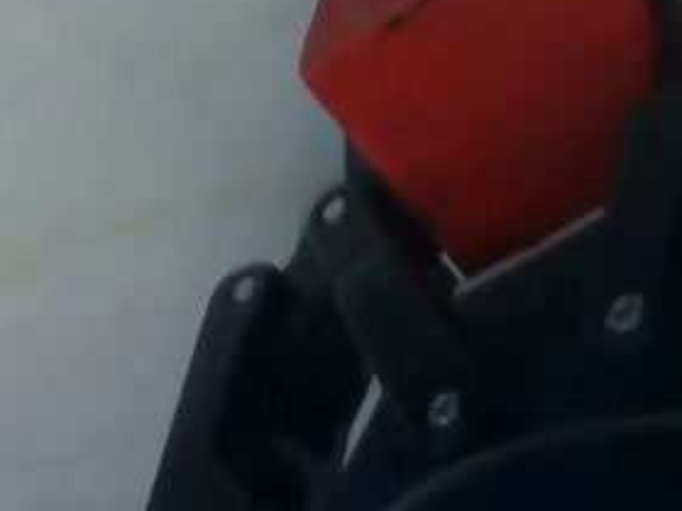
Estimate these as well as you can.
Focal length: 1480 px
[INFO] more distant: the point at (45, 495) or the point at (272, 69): point at (45, 495)
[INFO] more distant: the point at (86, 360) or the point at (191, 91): point at (86, 360)
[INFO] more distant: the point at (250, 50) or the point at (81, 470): point at (81, 470)
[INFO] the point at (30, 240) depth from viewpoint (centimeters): 34.2
